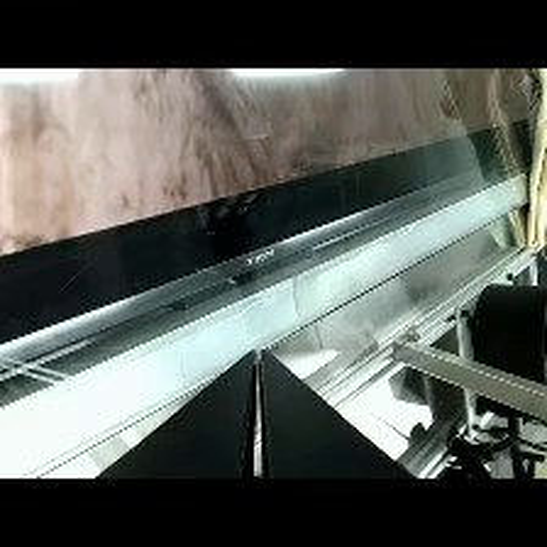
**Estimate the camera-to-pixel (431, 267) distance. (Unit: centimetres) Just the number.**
58.8

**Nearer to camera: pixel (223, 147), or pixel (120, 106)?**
pixel (120, 106)

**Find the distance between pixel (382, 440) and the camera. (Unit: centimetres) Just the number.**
52.9

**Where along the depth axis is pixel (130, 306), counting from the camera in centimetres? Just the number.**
34.6

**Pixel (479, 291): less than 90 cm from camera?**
yes

